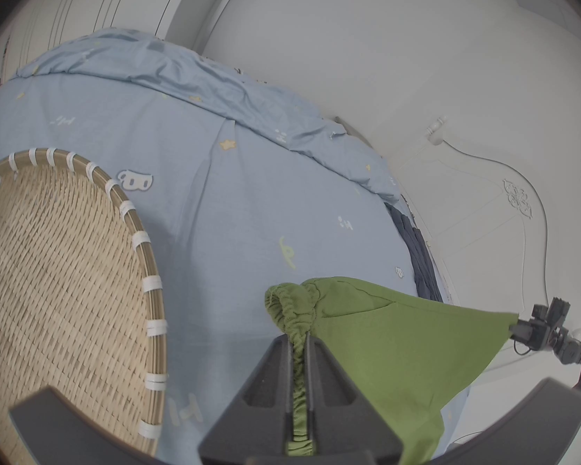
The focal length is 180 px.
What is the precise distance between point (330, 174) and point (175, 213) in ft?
1.441

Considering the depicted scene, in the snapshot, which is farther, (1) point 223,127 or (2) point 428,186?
(2) point 428,186

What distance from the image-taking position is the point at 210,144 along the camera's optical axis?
11.74 inches

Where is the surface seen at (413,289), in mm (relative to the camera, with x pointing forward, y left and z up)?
(464, -375, -170)

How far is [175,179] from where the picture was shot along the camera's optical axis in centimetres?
22.1

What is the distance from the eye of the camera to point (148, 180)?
19.6cm

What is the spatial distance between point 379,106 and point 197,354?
6.120 feet

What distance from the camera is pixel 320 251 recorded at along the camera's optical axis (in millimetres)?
308

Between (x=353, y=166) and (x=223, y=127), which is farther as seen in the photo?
(x=353, y=166)

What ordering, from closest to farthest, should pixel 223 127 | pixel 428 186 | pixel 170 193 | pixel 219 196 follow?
1. pixel 170 193
2. pixel 219 196
3. pixel 223 127
4. pixel 428 186

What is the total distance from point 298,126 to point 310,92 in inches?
41.63

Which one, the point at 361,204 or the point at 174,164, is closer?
the point at 174,164

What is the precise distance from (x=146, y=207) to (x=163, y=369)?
0.595 ft

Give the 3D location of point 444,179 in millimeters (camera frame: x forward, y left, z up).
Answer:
(823, -879, 320)

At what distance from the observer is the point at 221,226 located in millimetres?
226

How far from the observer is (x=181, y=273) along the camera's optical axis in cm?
16.8

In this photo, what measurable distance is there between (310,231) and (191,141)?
26.5 centimetres

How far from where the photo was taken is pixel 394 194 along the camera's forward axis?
724mm

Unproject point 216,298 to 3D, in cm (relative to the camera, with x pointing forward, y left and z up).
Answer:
(17.6, 7.8, -6.8)

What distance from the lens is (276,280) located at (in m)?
0.229

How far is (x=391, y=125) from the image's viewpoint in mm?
1310

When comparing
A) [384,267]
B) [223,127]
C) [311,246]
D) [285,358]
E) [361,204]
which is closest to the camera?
[285,358]

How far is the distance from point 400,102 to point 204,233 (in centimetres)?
186.7
